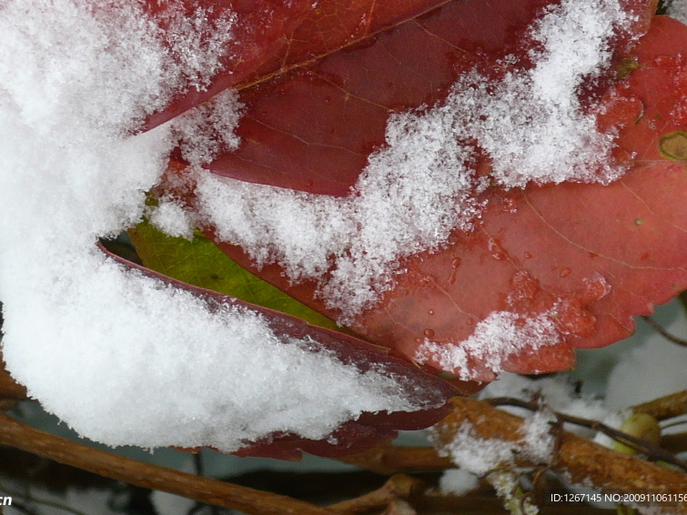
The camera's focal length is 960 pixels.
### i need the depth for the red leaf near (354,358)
It's about 0.096 meters away.

